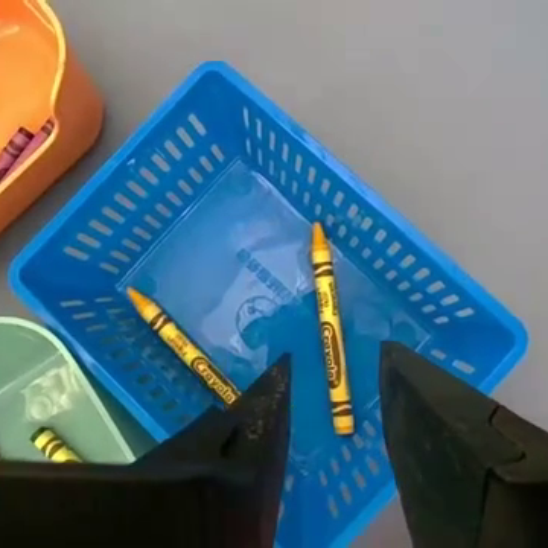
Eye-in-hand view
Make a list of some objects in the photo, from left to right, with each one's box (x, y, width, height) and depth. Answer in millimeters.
1. blue plastic basket: [11, 62, 516, 484], 229 mm
2. yellow crayon: [30, 426, 52, 37], 220 mm
3. yellow crayon: [126, 288, 115, 117], 219 mm
4. yellow crayon: [311, 222, 44, 213], 213 mm

